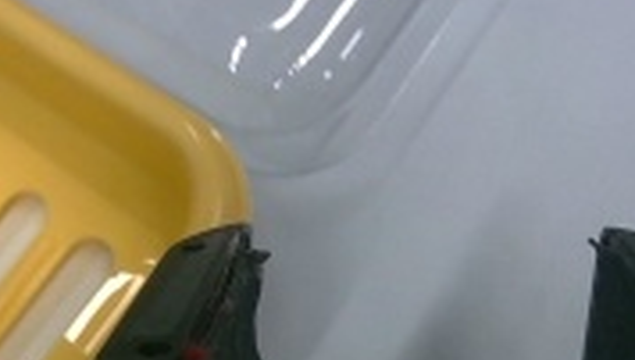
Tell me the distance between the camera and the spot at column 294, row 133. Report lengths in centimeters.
16.7 centimeters.

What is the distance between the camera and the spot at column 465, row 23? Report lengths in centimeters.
17.3 centimeters.

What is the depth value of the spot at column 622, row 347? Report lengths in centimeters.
8.9 centimeters.

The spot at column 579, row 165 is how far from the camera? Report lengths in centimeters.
15.8 centimeters.

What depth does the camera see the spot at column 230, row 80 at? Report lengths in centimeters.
17.4 centimeters.

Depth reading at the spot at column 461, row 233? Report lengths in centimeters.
15.5 centimeters.

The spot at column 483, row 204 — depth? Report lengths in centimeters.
15.7 centimeters.

